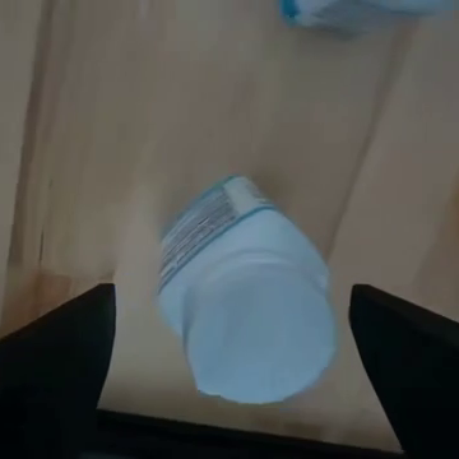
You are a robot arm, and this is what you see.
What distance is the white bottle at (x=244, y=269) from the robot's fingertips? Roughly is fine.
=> 1 cm
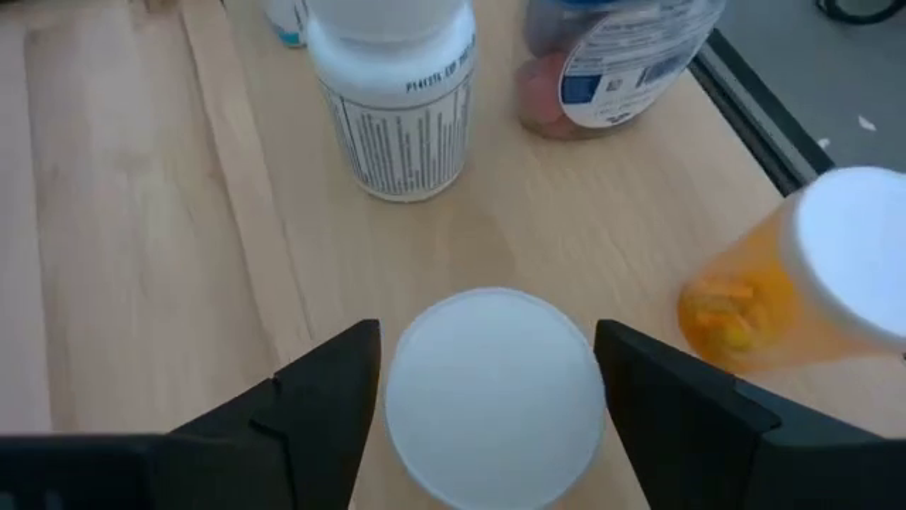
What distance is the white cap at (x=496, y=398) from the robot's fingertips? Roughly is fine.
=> 2 cm
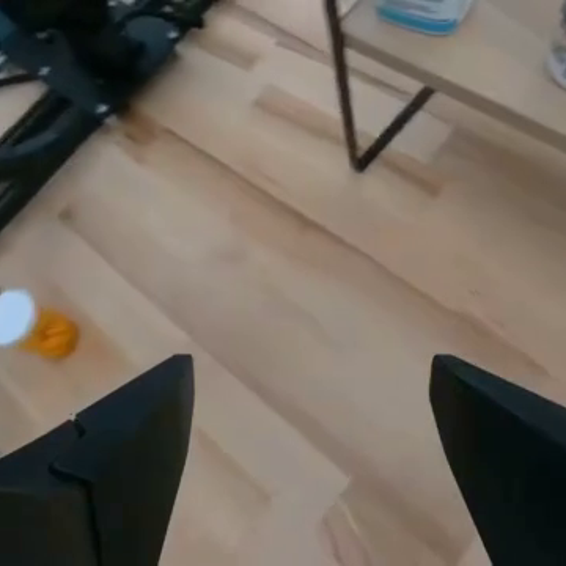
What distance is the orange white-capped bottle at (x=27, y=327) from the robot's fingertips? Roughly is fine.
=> 34 cm
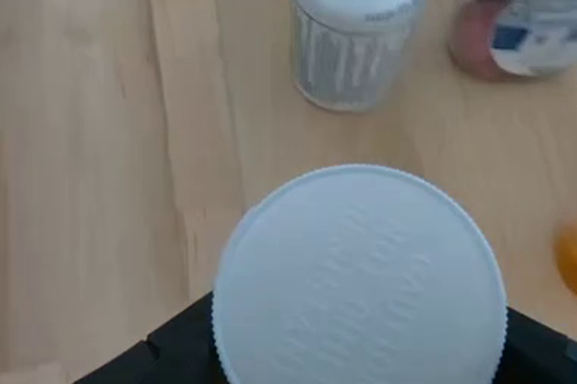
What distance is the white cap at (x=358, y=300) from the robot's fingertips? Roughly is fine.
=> 3 cm
